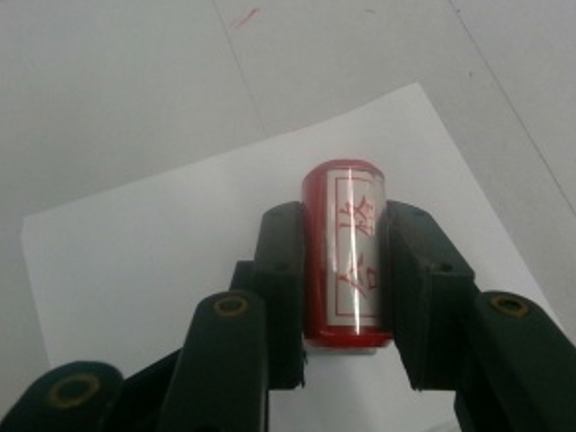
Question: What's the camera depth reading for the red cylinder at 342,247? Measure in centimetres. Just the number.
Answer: 9.0

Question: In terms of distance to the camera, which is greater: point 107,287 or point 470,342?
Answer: point 107,287

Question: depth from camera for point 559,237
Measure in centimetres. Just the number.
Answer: 14.3

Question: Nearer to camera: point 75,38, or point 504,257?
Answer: point 504,257

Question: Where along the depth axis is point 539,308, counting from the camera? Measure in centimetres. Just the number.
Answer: 6.9

